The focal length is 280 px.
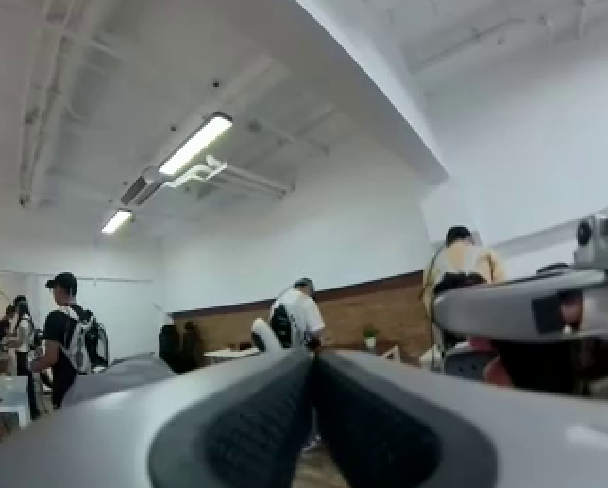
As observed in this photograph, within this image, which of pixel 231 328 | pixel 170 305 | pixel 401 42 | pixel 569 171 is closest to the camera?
pixel 569 171

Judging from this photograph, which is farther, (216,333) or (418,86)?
(216,333)

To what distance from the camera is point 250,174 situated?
322.8 centimetres

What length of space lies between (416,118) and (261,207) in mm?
2771

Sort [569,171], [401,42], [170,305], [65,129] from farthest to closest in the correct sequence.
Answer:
[170,305], [65,129], [401,42], [569,171]

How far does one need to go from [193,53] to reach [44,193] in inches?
164.24

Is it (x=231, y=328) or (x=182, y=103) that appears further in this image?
(x=231, y=328)

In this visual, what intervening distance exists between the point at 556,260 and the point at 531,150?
982 millimetres

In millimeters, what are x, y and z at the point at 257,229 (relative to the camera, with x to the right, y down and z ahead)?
(-681, -203, 4150)

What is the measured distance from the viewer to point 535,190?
79.55 inches

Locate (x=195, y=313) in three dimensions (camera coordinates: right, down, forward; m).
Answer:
(-2.015, 1.312, 5.123)

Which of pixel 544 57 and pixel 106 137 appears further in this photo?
pixel 106 137

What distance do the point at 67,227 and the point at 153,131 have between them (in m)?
3.375

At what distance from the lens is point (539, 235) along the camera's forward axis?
205.0 cm

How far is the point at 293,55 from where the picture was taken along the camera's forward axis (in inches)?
36.45

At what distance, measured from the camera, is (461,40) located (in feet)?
6.631

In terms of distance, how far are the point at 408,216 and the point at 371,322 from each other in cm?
123.0

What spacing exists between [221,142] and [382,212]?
2095mm

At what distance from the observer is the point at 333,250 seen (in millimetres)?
3385

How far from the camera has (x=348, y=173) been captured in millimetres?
3286

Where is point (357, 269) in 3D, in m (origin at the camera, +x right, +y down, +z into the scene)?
(0.607, 0.294, 3.191)

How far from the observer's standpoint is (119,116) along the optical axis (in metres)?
2.688

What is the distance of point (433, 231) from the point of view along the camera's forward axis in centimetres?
243.8
